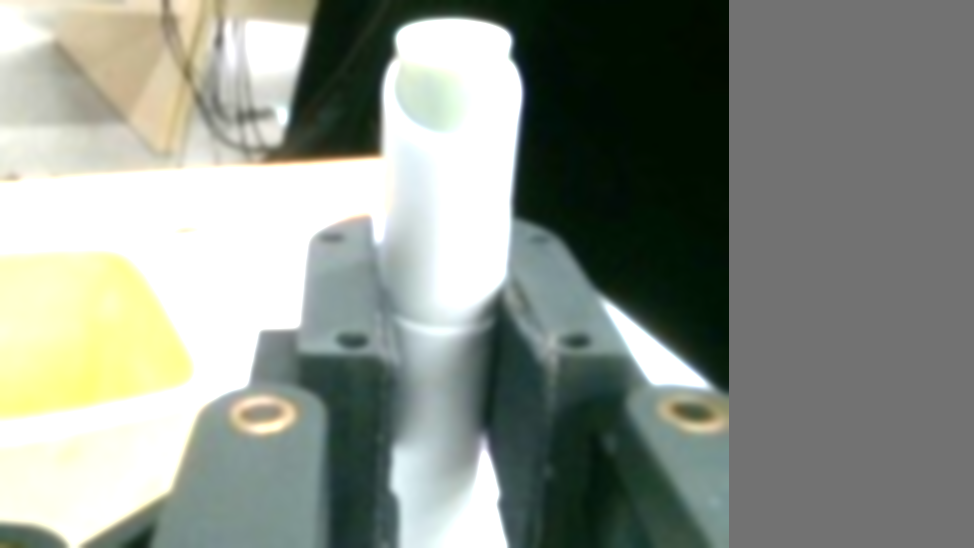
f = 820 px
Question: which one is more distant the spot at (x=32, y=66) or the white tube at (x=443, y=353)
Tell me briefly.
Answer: That would be the spot at (x=32, y=66).

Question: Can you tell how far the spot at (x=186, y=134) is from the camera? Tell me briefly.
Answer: Close to 6.0 feet.

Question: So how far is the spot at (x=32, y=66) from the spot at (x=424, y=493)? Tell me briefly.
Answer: 6.8 feet

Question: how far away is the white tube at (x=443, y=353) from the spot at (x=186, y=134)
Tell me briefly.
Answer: Around 5.9 feet, point to point.

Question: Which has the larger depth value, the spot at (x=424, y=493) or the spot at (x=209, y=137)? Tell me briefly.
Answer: I think the spot at (x=209, y=137).

